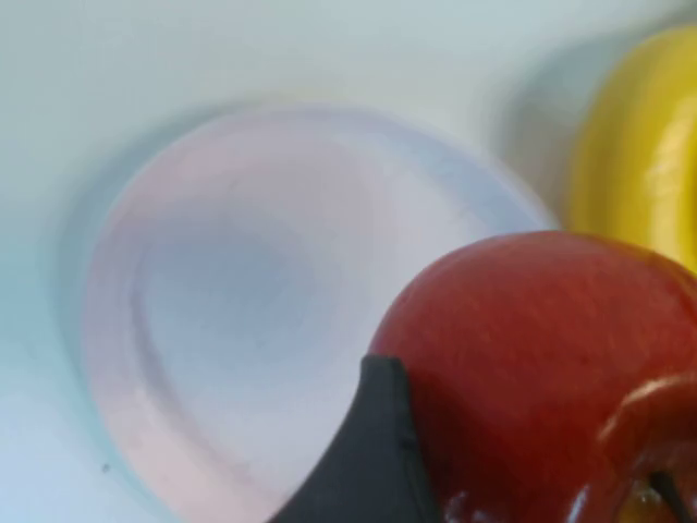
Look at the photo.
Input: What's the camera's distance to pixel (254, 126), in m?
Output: around 0.234 meters
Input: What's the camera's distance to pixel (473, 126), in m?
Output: around 0.232 meters
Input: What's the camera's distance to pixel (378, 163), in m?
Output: around 0.237 meters
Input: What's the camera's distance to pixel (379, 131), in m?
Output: around 0.234 meters
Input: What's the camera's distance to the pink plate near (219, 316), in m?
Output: around 0.259 meters
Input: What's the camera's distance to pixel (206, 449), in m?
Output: around 0.273 meters
